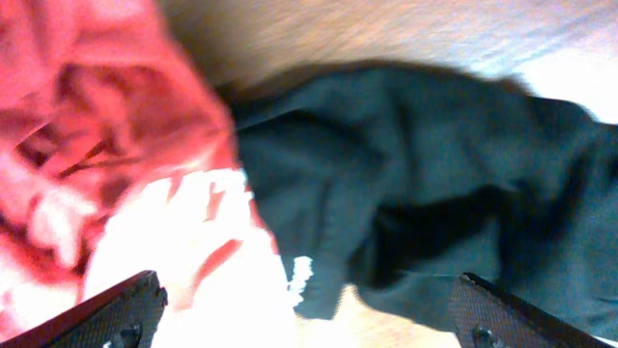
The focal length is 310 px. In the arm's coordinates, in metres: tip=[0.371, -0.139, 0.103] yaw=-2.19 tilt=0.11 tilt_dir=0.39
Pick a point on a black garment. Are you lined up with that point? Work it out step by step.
Black garment: pixel (432, 177)
Where the gripper would land: (322, 175)
Offset right in the image ≈ 0.065 m
Offset up in the image ≈ -0.004 m
Image right, in the arm's axes = (cos(yaw), sin(yaw)) = (cos(-2.19), sin(-2.19)) = (-0.580, -0.814)
Image up, in the arm's axes = (-sin(yaw), cos(yaw)) = (0.814, -0.580)
Move = offset right * image right + offset up * image up = 0.065 * (-0.580, -0.814) + (-0.004) * (0.814, -0.580) = (-0.041, -0.051) m
Goal = tip + move = (0.371, -0.139) + (-0.041, -0.051) = (0.330, -0.190) m
Distance to move = sqrt((-0.041)^2 + (-0.051)^2) = 0.065 m
Lined up (within 0.02 m)? 0.065 >= 0.02, so no
